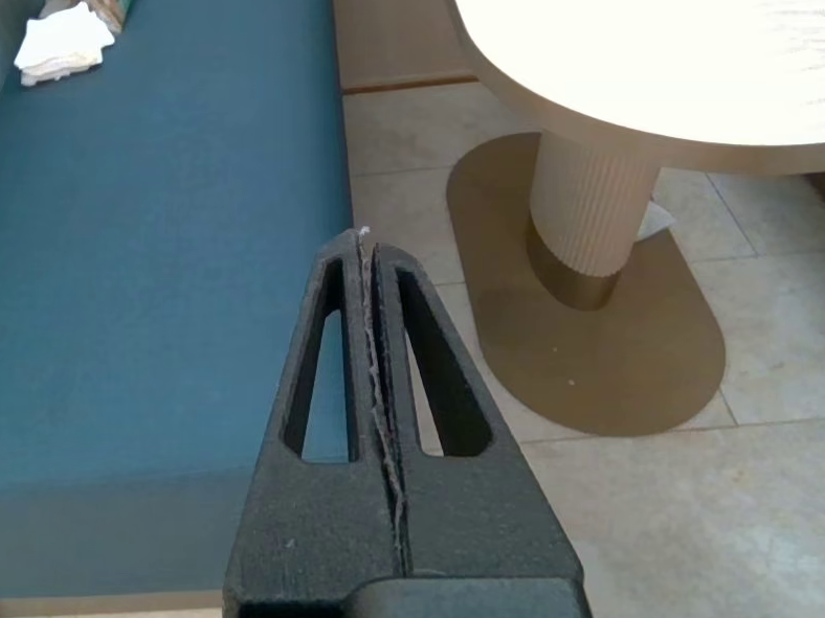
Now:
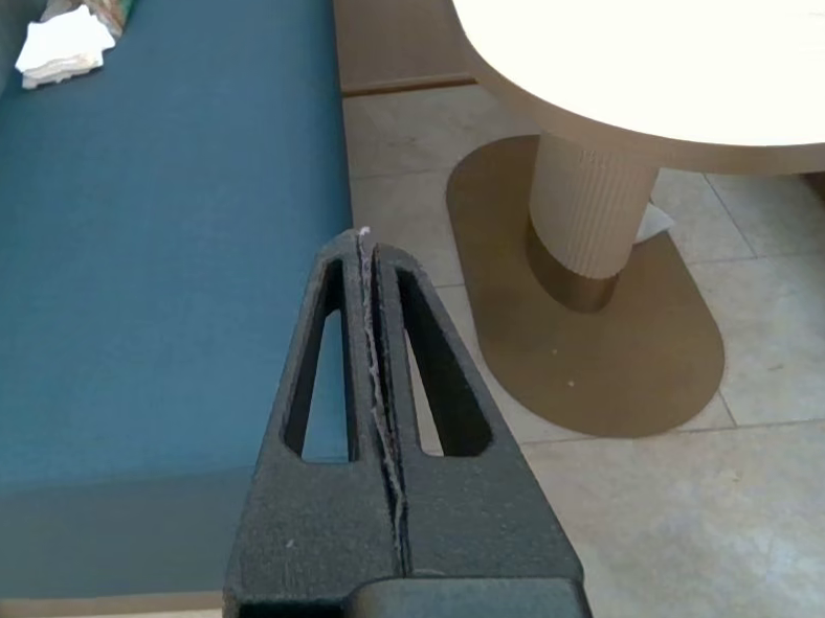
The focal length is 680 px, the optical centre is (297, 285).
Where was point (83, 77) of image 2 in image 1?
[82, 75]
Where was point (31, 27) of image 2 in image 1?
[30, 24]
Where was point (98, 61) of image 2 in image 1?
[98, 58]
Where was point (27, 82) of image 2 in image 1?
[26, 79]
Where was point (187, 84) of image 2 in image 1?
[187, 81]
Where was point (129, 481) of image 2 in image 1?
[128, 481]
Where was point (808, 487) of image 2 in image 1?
[809, 486]
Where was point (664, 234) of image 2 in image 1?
[665, 232]
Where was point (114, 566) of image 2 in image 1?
[113, 565]
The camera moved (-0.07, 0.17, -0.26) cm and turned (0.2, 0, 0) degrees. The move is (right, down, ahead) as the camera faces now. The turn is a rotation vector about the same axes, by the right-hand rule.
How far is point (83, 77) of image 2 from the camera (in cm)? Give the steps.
Same point in image 1: (82, 75)
Lens distortion: small
With the camera's turn undone = (82, 75) rotated by (-0.2, 0, 0) degrees = (82, 78)
Parallax in x = 82 - 83 = -1 px, too small to triangulate
Depth by eye ≈ 104.0 cm
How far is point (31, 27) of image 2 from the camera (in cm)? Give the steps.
Same point in image 1: (30, 24)
Lens distortion: small
With the camera's turn undone = (30, 24) rotated by (-0.2, 0, 0) degrees = (30, 27)
Parallax in x = 30 - 31 = -1 px, too small to triangulate
Depth by eye ≈ 109.8 cm
